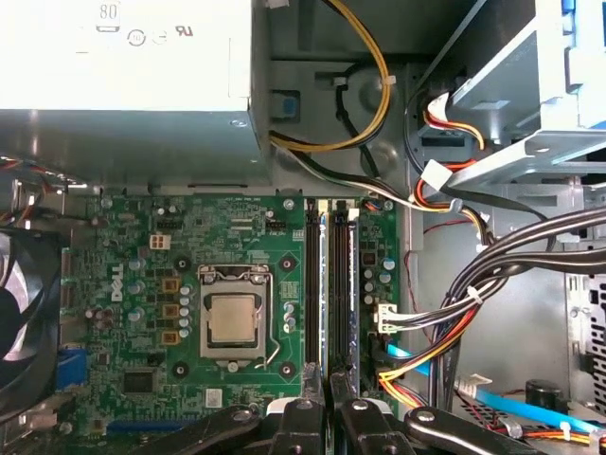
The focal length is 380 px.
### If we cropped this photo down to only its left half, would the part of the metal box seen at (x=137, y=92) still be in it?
yes

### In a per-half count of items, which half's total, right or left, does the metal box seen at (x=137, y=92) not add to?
right

